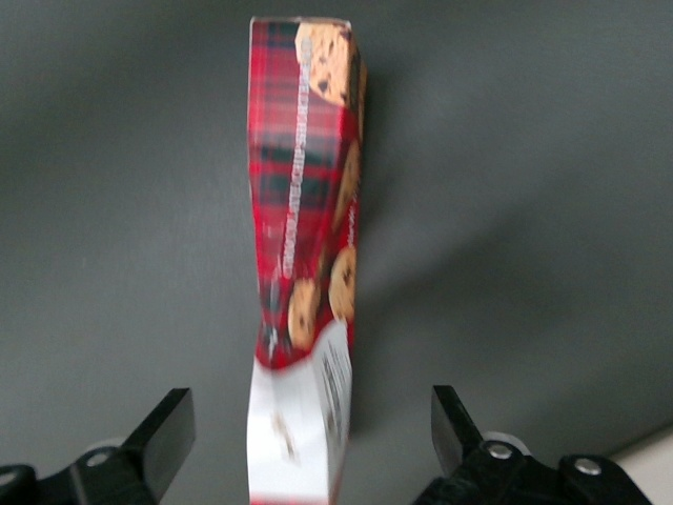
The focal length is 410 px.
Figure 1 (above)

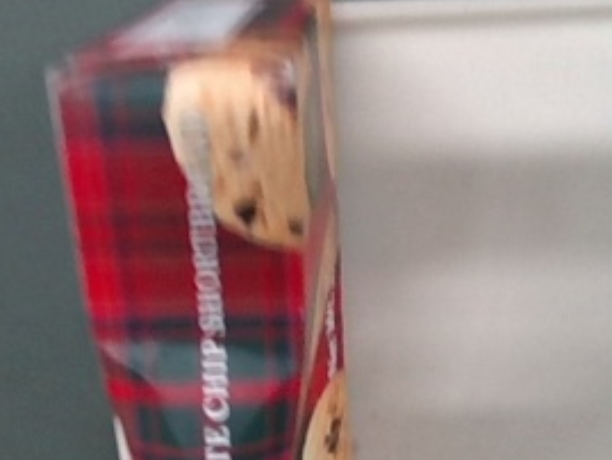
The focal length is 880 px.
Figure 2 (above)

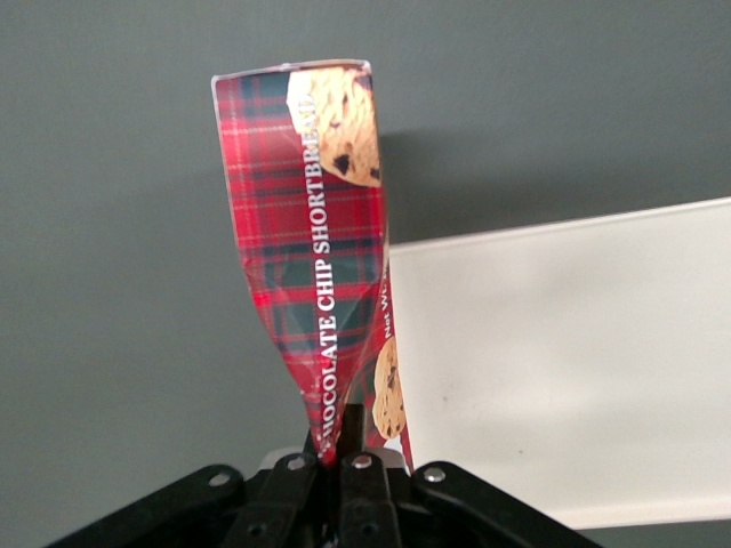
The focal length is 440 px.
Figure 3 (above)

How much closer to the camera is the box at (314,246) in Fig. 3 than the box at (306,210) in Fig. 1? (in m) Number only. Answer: 0.053
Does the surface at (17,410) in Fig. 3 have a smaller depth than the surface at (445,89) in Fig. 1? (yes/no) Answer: no
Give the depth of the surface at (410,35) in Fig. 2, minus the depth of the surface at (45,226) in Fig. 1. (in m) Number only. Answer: -0.041
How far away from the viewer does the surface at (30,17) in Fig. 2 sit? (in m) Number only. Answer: 0.235
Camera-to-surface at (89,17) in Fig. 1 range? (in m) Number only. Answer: 0.246
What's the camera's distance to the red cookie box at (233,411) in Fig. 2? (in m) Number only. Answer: 0.105
